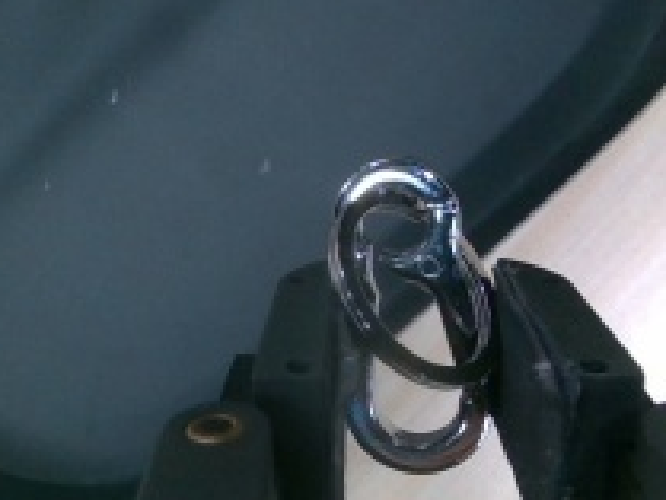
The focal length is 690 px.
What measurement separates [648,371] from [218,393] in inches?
5.60

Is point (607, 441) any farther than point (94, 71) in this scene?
No

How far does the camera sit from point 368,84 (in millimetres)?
211

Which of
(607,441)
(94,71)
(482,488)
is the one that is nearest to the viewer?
(607,441)

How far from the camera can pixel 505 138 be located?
21.5 cm

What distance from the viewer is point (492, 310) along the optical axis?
0.096m

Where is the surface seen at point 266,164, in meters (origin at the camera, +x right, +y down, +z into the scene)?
(-0.020, -0.026, 0.211)

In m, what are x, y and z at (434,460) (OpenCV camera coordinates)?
(0.014, 0.028, 0.092)

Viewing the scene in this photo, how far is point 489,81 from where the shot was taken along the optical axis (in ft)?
0.701

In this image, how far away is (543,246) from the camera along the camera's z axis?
0.221 metres

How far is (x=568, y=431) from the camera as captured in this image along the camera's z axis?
7.3cm

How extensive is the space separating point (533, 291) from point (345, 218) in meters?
0.027

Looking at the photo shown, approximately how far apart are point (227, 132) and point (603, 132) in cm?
11.6

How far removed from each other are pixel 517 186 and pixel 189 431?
0.169m

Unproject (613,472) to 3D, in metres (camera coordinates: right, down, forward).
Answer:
(0.031, 0.025, 0.074)

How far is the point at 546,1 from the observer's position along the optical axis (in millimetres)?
212

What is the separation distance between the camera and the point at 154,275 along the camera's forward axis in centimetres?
21.2

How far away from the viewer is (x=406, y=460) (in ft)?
0.301

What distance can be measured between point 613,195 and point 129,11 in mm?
159

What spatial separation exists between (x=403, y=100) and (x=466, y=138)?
2.3cm

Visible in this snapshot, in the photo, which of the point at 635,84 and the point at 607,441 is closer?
the point at 607,441

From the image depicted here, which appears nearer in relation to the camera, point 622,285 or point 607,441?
point 607,441

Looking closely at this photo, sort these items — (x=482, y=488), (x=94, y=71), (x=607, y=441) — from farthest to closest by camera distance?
(x=482, y=488) → (x=94, y=71) → (x=607, y=441)
